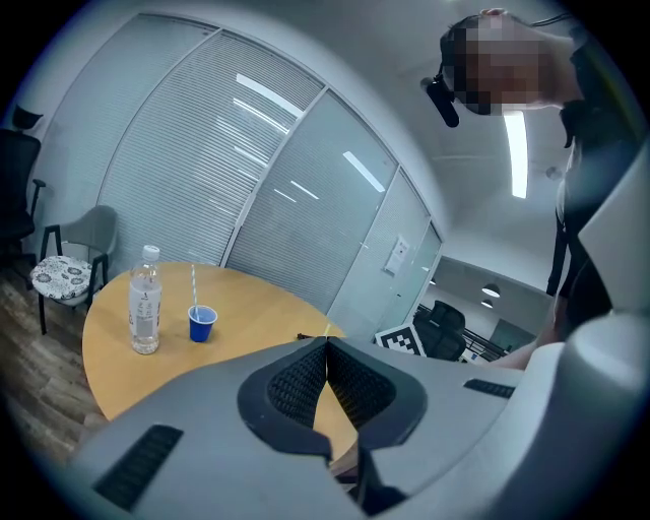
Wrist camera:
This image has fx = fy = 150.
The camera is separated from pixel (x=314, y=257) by 133 centimeters.
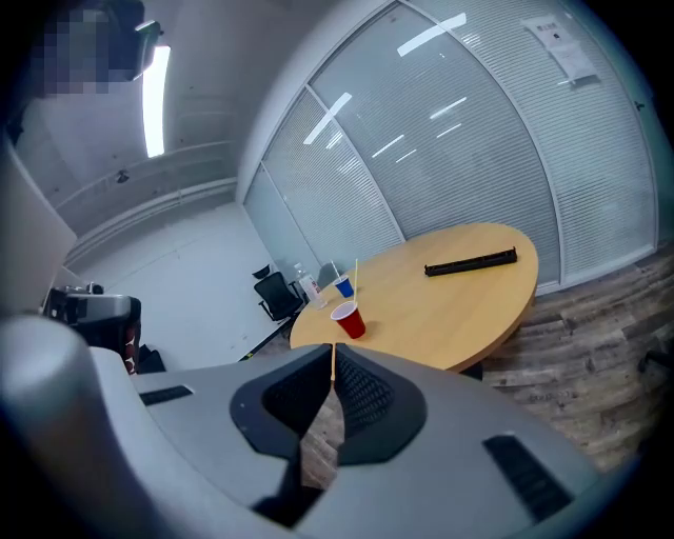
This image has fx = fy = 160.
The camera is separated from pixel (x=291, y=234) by 210 centimeters.
